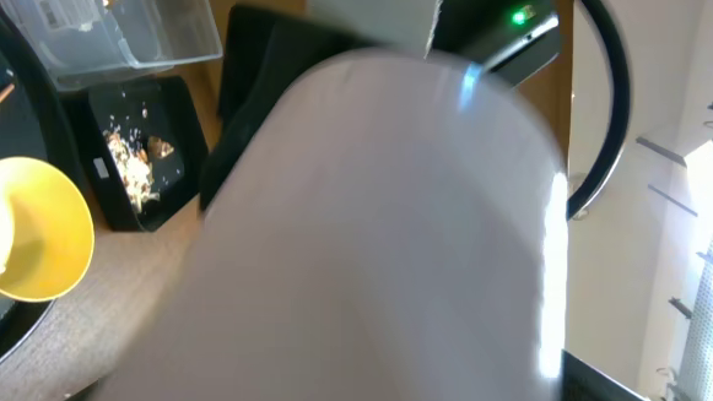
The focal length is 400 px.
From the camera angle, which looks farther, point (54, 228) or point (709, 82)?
point (709, 82)

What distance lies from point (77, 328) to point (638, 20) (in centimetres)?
304.1

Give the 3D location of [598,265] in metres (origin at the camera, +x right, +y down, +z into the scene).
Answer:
(1.768, 0.477, 2.895)

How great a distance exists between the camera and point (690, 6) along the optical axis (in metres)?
2.32

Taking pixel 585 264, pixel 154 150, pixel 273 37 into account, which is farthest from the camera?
pixel 585 264

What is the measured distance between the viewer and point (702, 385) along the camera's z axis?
7.756 ft

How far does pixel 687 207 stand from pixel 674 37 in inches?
41.02

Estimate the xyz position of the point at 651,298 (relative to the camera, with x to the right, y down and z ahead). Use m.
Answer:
(2.173, 0.725, 2.910)

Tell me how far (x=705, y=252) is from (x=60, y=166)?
3.04m

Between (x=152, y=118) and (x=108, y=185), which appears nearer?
(x=108, y=185)

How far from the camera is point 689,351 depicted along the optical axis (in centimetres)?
248.3

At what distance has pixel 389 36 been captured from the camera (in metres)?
0.15

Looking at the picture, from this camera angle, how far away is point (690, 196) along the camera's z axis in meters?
2.47

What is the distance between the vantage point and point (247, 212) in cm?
6.4

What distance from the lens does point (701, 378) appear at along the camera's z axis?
2.38 metres

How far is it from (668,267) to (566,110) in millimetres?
2547

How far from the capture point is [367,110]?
0.07 meters

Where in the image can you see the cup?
(366,244)
